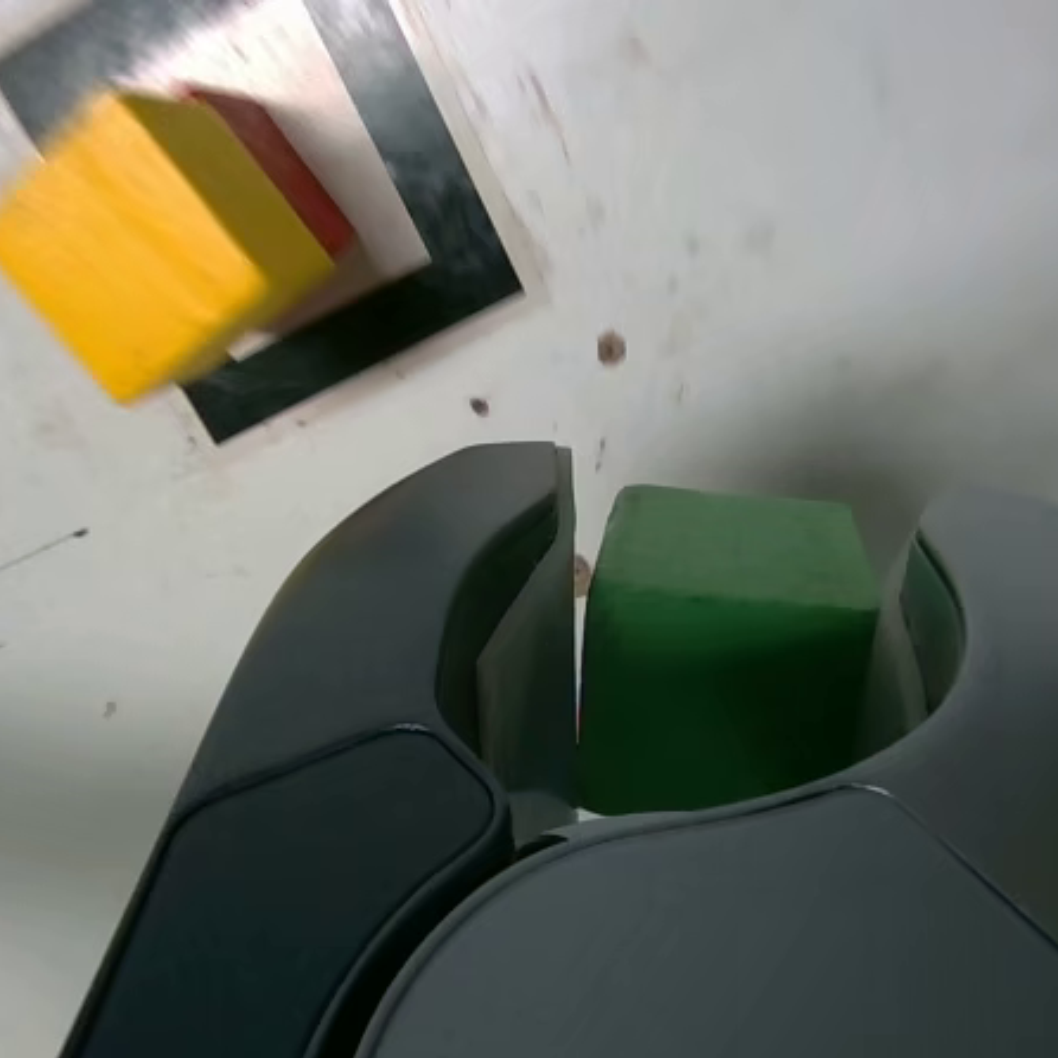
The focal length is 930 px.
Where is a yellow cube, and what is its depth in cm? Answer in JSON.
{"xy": [150, 238], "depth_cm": 18.0}
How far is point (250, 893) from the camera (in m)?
0.066
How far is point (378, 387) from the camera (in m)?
0.254
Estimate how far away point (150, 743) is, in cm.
30.3
